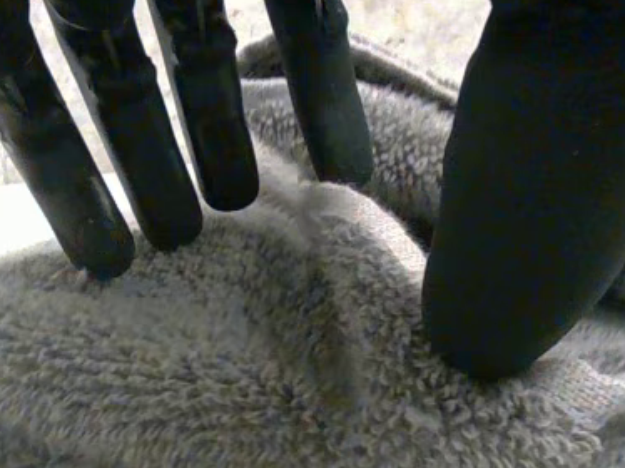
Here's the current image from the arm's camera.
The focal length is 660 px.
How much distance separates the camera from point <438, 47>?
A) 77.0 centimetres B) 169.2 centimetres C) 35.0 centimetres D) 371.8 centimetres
A
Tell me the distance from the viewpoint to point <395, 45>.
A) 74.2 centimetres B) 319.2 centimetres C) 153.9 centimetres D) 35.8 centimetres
A
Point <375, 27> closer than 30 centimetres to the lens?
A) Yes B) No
B
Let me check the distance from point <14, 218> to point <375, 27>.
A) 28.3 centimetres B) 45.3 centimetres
B
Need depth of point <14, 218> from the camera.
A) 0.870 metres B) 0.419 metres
B
